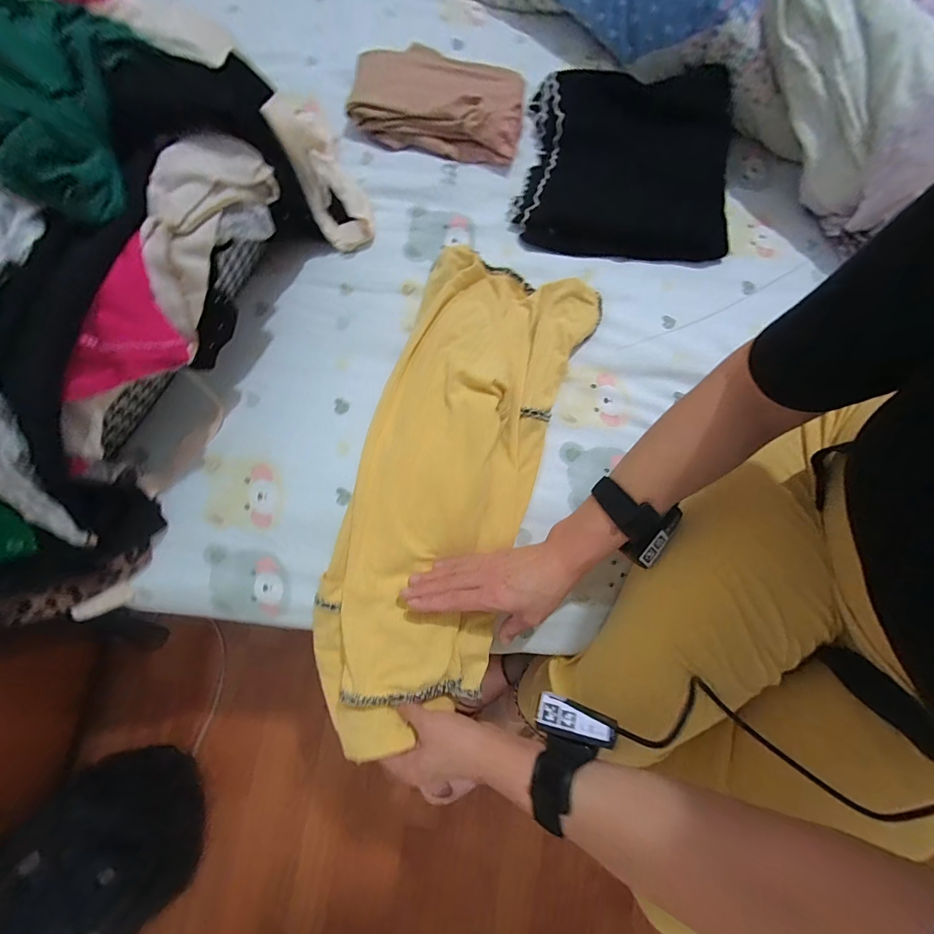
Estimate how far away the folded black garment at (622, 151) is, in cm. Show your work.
Endpoints: (511, 221), (727, 221)
Actual size ≈ 29.6 cm
Apparent size = 727 − 511 = 216 px
Focal length ≈ 400 px
Depth = focal length × actual size / apparent size = 400 × 29.6 / 216 = 54.8 cm
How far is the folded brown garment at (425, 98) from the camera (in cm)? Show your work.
Endpoints: (353, 83), (522, 128)
Actual size ≈ 24.9 cm
Apparent size = √((522 − 353)² + (128 − 83)²) = 175 px
Depth = focal length × actual size / apparent size = 400 × 24.9 / 175 = 56.9 cm
